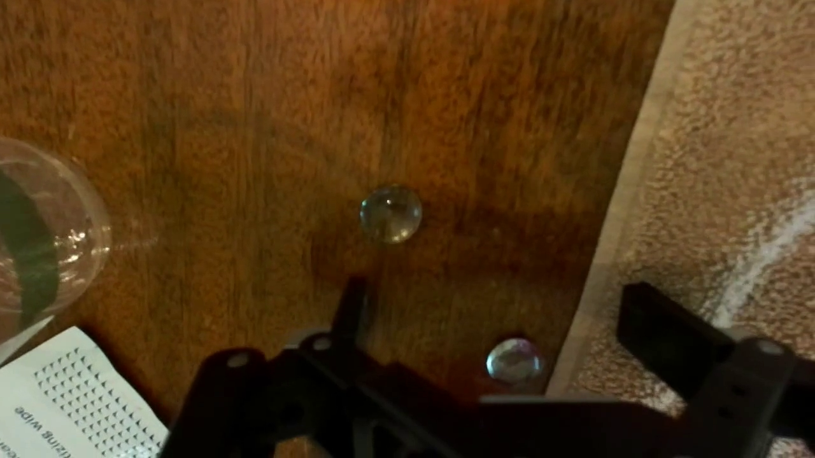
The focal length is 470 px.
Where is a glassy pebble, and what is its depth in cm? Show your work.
Location: (514, 360)
Endpoints: (488, 373), (537, 350)
Span in the image = √((537 - 488)² + (373 - 350)²) = 54 px
Physical span ≈ 1.9 cm
Distance from the camera = focal length × physical span / span in the image = 470 × 1.9 / 54 = 16.5 cm
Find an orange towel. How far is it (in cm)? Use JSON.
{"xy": [733, 127], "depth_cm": 13.6}
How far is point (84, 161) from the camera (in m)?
0.147
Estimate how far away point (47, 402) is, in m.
0.171
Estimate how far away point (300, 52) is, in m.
0.136
